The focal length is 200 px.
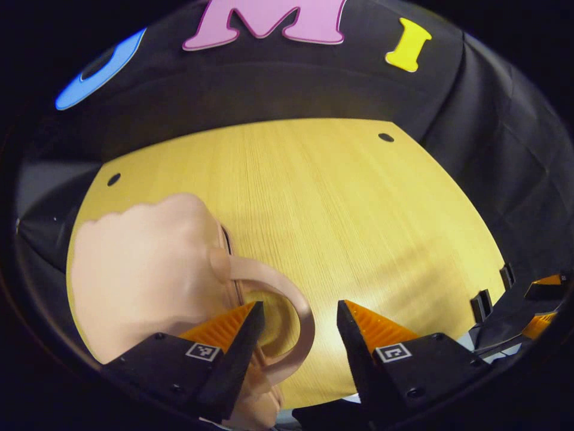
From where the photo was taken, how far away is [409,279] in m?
0.22

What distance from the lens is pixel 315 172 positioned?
0.35 m

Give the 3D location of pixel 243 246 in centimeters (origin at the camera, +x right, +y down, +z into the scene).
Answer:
(-6.1, 4.8, 25.6)

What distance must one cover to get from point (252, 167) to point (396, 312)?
0.37m

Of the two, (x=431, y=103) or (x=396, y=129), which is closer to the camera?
(x=431, y=103)

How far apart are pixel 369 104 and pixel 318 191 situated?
0.41m

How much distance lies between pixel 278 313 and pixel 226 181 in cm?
26.3

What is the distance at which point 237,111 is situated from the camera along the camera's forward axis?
427 mm

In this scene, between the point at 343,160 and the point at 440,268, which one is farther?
the point at 343,160

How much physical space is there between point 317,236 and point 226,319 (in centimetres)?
19.4

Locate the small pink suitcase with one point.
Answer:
(146,269)

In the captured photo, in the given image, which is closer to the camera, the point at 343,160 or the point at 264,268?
the point at 264,268

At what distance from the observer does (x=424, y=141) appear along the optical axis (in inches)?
19.71

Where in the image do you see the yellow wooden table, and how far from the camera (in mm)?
(338, 210), 293 mm

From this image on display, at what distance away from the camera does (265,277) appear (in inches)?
5.93

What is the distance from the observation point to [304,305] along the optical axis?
0.459 ft

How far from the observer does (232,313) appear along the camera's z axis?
0.333ft

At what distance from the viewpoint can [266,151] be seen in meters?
0.39

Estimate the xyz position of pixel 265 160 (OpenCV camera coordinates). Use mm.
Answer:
(-44, -124, 368)
